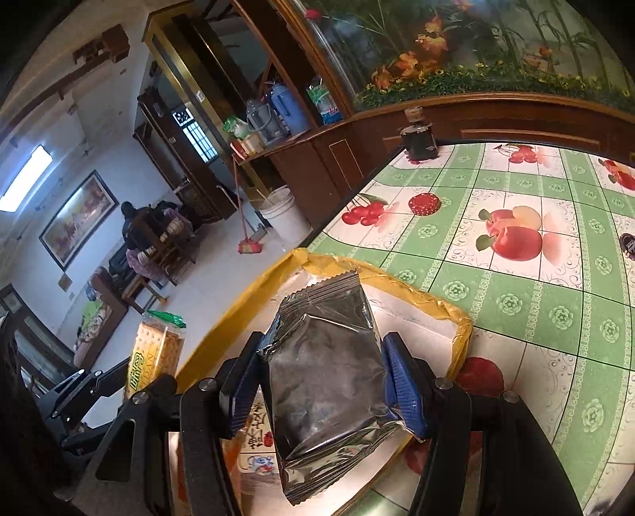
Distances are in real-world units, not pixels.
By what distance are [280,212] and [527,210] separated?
1.684m

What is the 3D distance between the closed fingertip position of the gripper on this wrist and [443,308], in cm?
7.7

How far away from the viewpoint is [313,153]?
121.8 cm

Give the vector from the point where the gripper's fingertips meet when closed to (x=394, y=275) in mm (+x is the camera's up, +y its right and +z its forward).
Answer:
(35, 66, 97)

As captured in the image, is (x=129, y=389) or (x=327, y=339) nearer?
(x=327, y=339)

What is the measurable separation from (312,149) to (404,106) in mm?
545

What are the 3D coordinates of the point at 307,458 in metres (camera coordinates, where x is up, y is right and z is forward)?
(-0.069, -0.006, 0.072)

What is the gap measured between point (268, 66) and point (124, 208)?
2.293 meters

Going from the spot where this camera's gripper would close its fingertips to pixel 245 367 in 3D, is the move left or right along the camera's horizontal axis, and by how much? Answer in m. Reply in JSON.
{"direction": "left", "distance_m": 0.032}

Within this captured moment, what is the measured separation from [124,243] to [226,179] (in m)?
2.296

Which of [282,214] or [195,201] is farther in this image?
[195,201]

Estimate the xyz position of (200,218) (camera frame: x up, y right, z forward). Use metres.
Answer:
(0.955, -2.151, 3.795)

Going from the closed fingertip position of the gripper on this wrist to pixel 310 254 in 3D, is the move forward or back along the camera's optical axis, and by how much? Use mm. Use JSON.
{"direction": "forward", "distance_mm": 98}

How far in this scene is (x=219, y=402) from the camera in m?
0.069

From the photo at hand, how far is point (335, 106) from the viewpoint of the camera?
3.519 feet

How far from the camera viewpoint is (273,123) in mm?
1295

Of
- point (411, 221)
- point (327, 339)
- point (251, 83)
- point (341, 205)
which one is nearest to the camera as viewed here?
point (327, 339)

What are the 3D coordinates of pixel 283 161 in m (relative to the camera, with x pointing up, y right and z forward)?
(0.697, -0.249, 1.397)

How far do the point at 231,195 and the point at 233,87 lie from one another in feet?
6.962

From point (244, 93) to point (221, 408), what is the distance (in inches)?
86.89

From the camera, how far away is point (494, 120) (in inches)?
25.51

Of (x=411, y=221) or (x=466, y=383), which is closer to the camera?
(x=466, y=383)

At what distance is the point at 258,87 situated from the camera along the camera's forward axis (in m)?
1.479

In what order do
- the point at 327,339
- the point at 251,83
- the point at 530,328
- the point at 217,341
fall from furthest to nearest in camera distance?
1. the point at 251,83
2. the point at 217,341
3. the point at 530,328
4. the point at 327,339

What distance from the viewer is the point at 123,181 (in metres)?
3.210

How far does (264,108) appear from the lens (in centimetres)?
122.8

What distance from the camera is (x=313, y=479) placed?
2.66 inches
